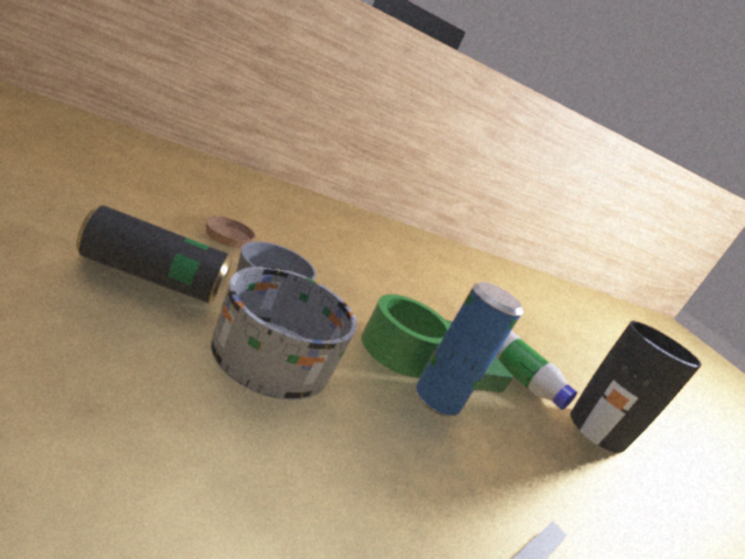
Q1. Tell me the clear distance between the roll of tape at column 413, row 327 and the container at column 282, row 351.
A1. 6.3 cm

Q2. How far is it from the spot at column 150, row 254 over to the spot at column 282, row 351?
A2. 16.8 cm

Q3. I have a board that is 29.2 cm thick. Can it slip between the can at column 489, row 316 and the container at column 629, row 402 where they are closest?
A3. no

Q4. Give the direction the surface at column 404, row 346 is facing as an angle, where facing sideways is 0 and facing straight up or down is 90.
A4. 0°

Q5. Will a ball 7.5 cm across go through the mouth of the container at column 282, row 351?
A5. yes

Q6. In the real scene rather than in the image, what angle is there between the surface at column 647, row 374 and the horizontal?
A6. 89°

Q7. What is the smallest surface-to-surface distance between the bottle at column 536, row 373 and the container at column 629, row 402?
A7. 0.5 cm

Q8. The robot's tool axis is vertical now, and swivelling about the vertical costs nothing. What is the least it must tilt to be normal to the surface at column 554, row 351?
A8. 0°

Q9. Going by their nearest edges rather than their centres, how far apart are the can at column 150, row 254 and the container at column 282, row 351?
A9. 2.0 cm

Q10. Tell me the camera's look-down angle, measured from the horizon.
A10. 22°

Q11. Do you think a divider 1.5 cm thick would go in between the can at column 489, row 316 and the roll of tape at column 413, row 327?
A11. no

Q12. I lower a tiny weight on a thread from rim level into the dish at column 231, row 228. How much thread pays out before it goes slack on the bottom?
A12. 1.0 cm

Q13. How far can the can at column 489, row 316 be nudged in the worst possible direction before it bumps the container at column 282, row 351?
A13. 9.3 cm

